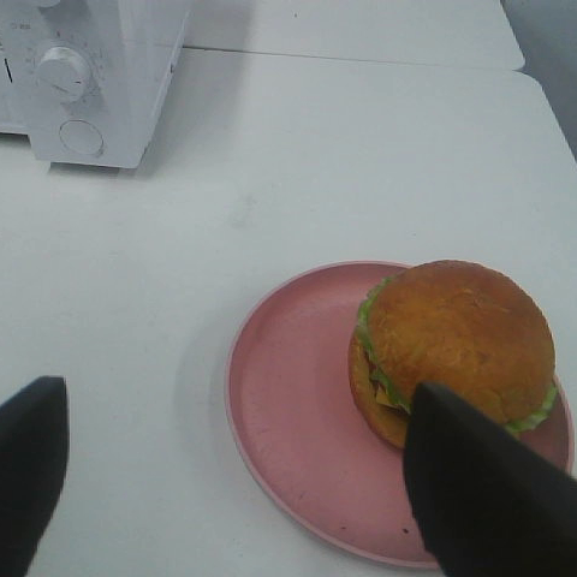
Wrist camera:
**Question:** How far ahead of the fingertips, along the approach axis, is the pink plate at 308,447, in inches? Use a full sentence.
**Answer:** Moving straight along its axis, the tool tip reaches the level of the pink plate at 308,447 after 8.1 in.

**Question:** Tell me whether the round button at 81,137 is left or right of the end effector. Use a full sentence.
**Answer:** Relative to the end effector, the round button at 81,137 falls on the left.

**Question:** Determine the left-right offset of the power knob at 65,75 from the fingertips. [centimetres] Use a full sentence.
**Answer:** Measured sideways from the fingers, the position of the power knob at 65,75 is 12.2 cm to the left.

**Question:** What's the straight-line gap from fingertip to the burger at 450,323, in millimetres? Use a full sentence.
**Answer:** The burger at 450,323 lies roughly 221 mm from the fingertips.

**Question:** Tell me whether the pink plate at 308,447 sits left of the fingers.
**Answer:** no

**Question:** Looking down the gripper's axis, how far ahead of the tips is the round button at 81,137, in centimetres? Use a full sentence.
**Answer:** The approach-axis offset between the TCP and the round button at 81,137 is 40.5 cm.

